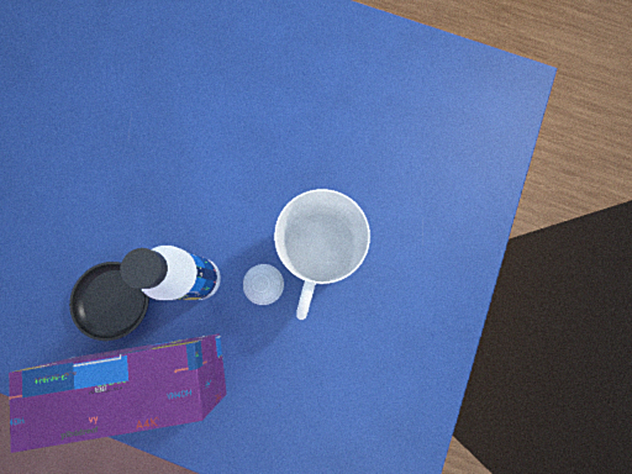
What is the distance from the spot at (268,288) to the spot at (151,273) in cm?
12.8 centimetres.

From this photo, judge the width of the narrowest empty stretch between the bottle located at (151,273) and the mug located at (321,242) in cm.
7.3 centimetres.

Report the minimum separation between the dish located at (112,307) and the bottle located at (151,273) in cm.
2.9 centimetres.

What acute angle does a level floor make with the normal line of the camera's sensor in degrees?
80 deg.

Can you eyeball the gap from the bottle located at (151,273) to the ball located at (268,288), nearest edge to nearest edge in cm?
3.0 centimetres.

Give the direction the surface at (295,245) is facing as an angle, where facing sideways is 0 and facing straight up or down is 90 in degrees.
89 deg.

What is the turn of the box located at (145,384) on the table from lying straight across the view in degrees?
9 deg.

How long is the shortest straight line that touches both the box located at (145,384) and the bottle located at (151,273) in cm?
3.9 centimetres.

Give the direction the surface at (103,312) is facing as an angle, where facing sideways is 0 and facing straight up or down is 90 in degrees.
90 deg.

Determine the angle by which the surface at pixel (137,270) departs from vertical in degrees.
90 deg.

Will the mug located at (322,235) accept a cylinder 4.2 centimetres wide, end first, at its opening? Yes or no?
Yes.

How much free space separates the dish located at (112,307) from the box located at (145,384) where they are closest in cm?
1.1 centimetres.

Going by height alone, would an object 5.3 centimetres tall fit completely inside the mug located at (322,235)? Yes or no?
Yes.

